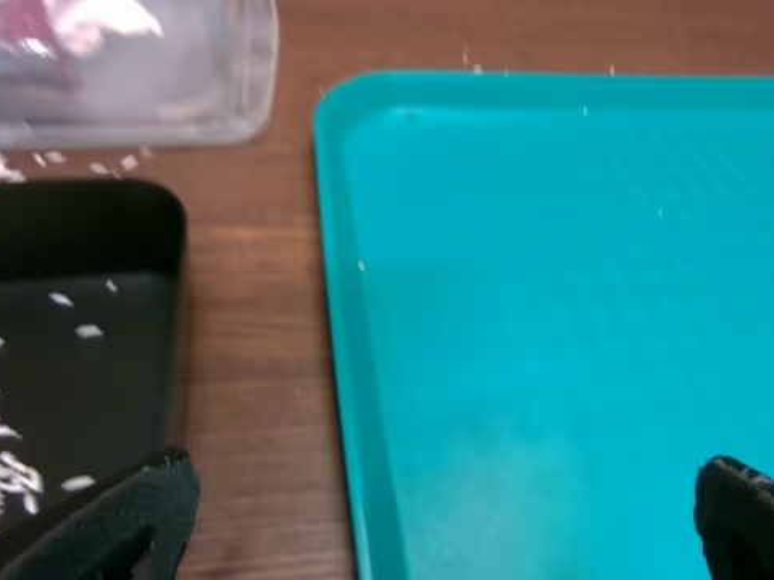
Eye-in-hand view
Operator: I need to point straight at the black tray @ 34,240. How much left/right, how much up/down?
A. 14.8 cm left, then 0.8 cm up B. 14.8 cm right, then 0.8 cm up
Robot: A. 14.8 cm left, then 0.8 cm up
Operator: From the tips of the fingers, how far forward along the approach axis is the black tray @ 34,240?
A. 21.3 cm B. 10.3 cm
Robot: B. 10.3 cm
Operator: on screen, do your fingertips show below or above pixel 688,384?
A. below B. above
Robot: A. below
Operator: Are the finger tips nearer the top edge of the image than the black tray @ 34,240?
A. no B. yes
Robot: A. no
